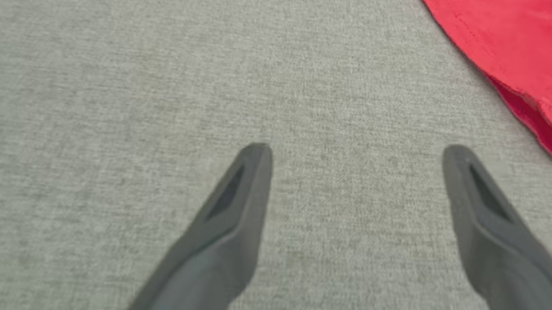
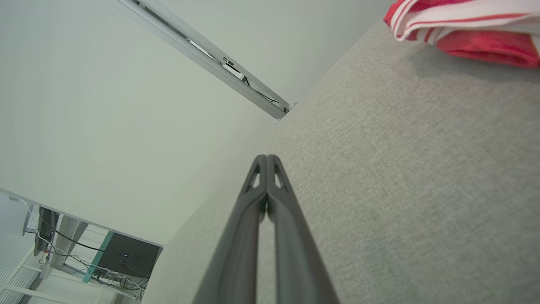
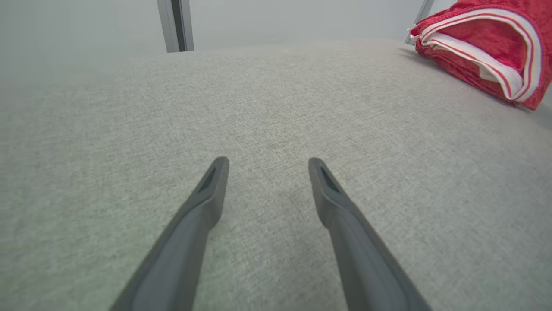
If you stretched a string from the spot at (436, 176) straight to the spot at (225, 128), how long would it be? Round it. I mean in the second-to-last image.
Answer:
about 68 centimetres
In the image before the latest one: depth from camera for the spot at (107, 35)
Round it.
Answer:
about 57 centimetres
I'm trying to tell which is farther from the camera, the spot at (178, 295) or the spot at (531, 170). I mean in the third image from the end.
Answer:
the spot at (531, 170)
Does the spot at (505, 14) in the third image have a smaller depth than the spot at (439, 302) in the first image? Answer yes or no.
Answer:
no
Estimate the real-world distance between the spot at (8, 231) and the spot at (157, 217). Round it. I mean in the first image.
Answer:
about 4 centimetres
